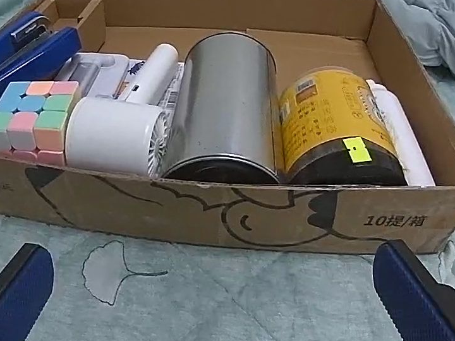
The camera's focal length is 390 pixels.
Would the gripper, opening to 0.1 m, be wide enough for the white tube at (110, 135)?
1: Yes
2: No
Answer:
1: Yes
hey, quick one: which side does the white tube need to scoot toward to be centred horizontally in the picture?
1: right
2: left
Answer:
1: right
